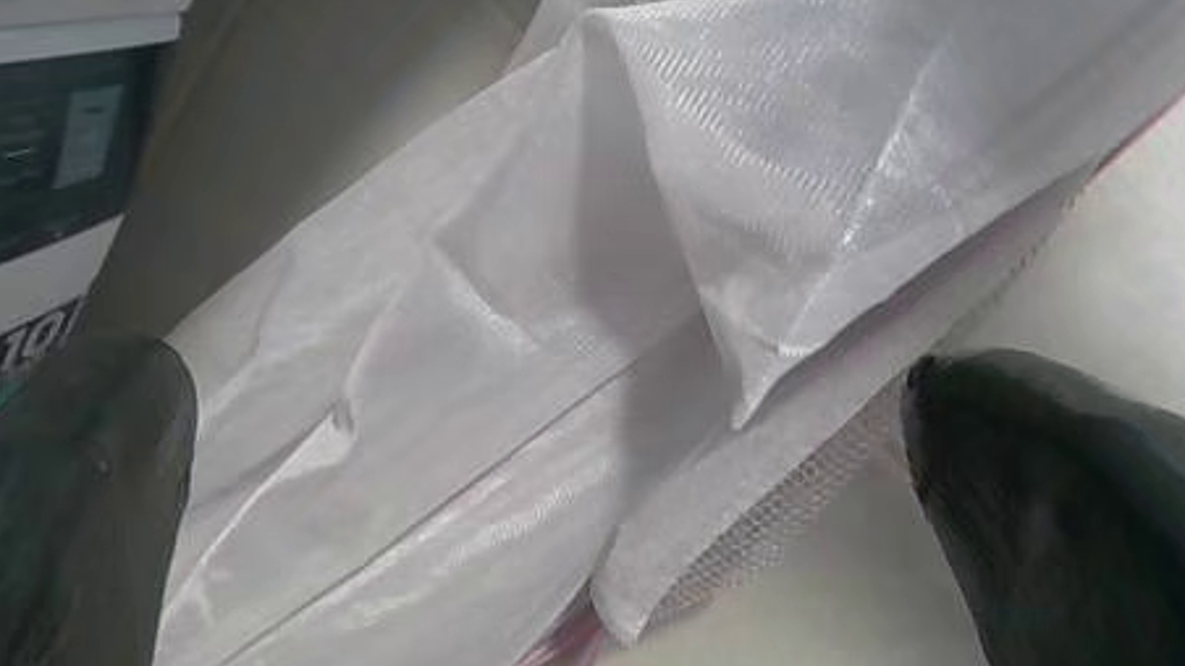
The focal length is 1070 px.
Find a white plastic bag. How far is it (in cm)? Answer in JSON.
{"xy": [520, 378], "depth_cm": 35.2}
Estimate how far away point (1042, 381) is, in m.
0.087
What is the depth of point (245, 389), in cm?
41.4
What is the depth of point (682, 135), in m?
0.280
